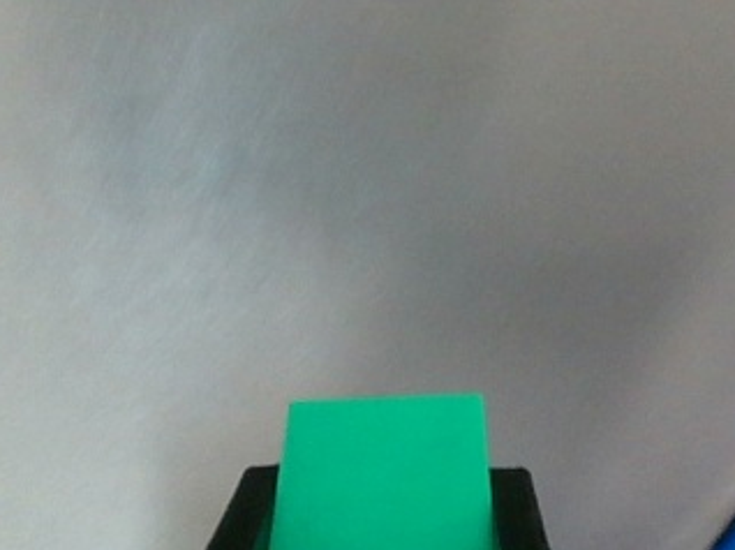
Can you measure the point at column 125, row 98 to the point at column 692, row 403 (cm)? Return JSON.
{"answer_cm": 25.1}
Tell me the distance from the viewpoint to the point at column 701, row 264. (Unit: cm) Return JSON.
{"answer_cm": 31.3}
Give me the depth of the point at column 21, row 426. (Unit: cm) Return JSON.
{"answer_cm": 34.6}
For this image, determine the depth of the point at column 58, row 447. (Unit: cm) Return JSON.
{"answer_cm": 35.4}
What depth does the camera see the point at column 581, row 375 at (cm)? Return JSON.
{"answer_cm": 34.8}
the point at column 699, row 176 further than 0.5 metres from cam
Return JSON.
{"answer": false}
